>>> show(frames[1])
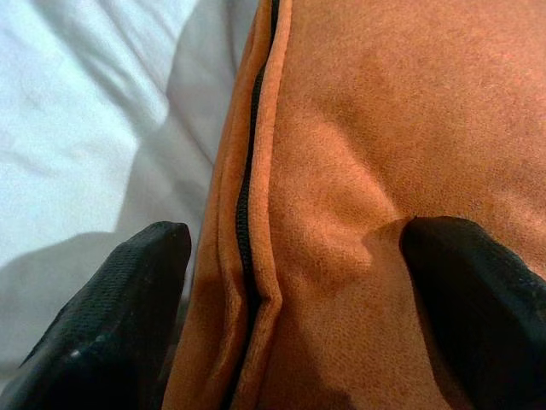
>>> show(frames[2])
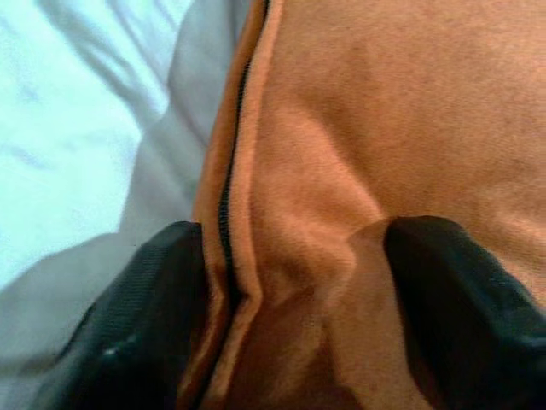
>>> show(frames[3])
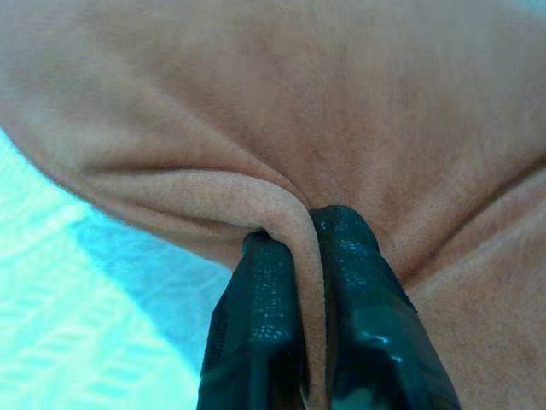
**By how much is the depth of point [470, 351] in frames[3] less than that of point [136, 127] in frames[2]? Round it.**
0.04 m

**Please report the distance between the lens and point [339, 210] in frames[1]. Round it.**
0.10 m

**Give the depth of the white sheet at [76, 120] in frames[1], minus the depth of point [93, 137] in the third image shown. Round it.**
0.03 m

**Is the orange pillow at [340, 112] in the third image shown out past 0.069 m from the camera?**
yes

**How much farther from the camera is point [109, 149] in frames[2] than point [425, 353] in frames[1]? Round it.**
0.03 m

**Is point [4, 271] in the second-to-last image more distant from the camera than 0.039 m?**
yes

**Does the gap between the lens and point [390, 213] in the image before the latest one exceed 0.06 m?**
yes

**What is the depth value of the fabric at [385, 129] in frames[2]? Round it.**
0.10 m

